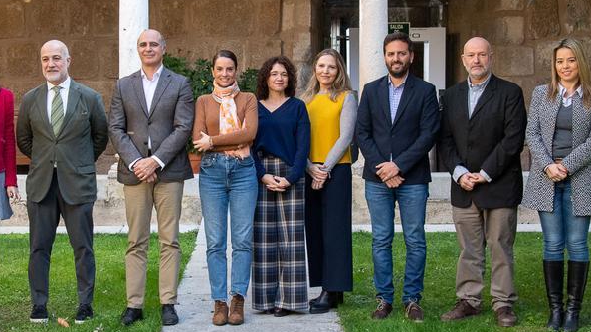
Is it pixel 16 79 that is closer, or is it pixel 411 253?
pixel 411 253

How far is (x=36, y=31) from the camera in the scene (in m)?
12.3

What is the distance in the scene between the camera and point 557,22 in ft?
41.2

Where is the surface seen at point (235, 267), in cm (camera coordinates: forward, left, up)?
(544, 37, -61)

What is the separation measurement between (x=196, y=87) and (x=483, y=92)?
5591mm

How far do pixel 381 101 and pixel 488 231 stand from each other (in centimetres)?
97

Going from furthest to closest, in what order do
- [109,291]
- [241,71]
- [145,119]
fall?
1. [241,71]
2. [109,291]
3. [145,119]

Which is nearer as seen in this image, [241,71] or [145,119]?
[145,119]

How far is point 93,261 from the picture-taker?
5.29m

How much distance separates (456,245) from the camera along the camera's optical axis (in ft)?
26.4

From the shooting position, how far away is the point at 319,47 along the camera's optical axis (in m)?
13.0

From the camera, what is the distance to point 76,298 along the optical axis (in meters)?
5.95

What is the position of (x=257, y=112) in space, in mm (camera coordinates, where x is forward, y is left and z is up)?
(5213, 225, 311)

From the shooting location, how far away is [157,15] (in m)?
12.2

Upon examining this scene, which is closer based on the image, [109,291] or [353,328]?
[353,328]

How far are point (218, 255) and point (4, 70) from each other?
811cm

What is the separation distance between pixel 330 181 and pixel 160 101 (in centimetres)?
115

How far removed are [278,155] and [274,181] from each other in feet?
0.52

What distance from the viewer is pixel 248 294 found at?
6.31 metres

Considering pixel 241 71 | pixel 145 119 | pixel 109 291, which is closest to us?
pixel 145 119

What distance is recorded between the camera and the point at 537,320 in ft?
17.6

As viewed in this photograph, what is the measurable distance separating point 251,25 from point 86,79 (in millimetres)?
2429

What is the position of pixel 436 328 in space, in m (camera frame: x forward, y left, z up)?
(5.09, -0.78, -0.90)
